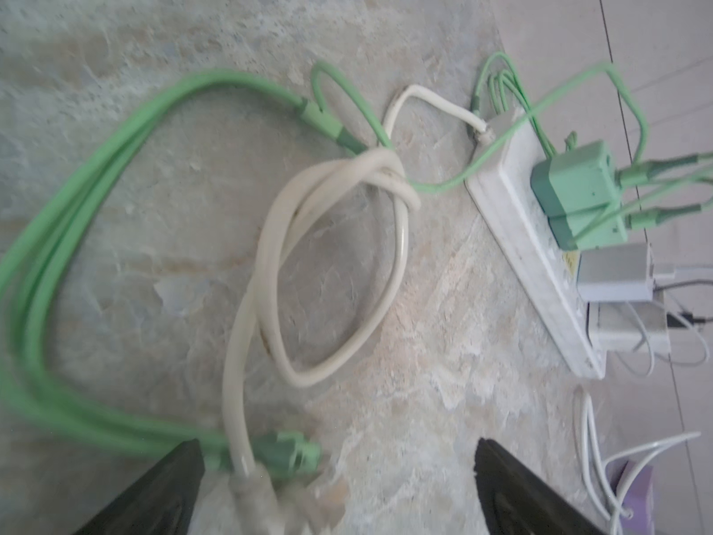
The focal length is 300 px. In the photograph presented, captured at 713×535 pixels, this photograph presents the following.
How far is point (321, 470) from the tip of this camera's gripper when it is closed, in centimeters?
5.5

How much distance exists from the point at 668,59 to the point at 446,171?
0.260 m

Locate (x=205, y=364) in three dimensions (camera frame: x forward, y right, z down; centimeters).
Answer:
(10.6, -5.6, 3.4)

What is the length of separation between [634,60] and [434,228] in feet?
0.939

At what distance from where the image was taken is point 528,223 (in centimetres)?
24.7

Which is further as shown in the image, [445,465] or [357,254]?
[445,465]

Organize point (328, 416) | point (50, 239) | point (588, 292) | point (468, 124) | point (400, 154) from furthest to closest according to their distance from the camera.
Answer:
point (588, 292) → point (468, 124) → point (400, 154) → point (328, 416) → point (50, 239)

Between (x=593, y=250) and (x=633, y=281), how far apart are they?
0.049 meters

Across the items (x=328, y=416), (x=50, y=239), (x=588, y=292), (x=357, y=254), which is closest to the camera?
(x=50, y=239)

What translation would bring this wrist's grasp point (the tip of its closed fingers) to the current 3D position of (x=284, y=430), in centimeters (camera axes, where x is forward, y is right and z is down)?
(3.2, -2.5, 0.9)

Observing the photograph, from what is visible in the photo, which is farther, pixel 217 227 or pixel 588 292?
pixel 588 292

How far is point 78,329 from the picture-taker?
0.277 feet

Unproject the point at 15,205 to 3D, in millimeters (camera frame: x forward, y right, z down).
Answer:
(79, -96, -16)

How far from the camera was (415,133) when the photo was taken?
20.9cm

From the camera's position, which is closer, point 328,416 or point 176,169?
point 176,169

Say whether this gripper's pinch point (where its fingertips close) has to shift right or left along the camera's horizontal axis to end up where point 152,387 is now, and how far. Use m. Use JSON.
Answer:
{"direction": "left", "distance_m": 0.062}

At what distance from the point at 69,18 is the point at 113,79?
0.058 ft

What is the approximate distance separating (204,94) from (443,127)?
0.565 ft

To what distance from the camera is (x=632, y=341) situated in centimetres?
30.0

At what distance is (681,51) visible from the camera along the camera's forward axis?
11.86 inches

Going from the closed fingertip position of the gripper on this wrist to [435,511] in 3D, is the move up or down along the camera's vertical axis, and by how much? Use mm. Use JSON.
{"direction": "down", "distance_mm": 89}

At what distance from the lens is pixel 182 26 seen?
115 mm

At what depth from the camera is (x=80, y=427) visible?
8.1 centimetres

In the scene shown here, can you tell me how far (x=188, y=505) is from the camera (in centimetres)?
7.8

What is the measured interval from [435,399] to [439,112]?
19.2 cm

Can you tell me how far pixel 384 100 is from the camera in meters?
0.190

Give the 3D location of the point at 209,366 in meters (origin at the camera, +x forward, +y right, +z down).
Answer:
(0.107, -0.055, 0.035)
